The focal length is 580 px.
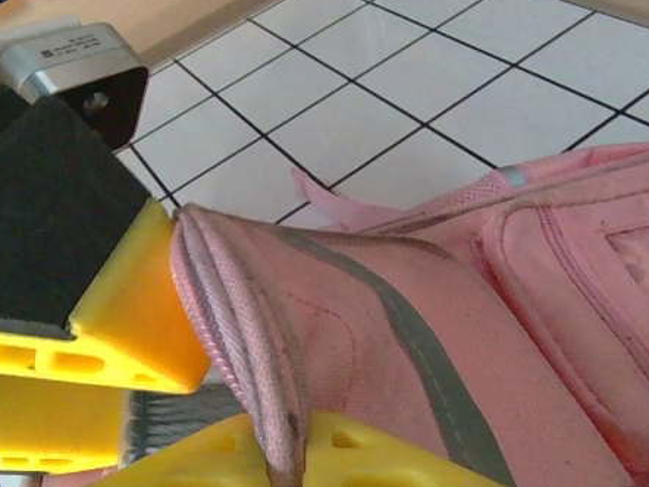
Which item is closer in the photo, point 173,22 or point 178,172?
point 178,172

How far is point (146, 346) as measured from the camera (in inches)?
4.27

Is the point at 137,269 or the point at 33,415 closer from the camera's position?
the point at 137,269

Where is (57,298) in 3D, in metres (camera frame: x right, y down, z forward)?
(-0.046, 0.010, 0.097)

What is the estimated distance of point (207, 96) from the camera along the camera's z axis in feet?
1.905

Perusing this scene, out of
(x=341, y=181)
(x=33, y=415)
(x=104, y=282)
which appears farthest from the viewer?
(x=341, y=181)

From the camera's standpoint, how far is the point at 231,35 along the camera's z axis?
648 millimetres

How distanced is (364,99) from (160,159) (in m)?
0.195

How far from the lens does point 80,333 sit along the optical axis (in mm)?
98

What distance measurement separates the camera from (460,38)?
549 mm

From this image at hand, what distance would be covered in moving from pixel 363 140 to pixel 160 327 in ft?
1.292

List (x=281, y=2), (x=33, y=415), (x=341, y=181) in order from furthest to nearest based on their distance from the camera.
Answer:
(x=281, y=2) > (x=341, y=181) > (x=33, y=415)

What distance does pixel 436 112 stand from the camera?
48.9cm

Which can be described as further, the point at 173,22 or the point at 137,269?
the point at 173,22

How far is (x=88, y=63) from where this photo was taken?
0.177m

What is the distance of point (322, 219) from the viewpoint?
0.439m

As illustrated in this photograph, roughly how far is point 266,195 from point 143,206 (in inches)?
13.98

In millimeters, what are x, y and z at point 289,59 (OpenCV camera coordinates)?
(-36, -190, 592)

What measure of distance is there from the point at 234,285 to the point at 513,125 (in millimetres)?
416

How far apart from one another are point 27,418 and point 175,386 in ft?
0.248

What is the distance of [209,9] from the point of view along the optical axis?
71.8 cm

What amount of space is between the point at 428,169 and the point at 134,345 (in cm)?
37.0

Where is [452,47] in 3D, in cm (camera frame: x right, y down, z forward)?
(11.8, -18.1, 54.3)
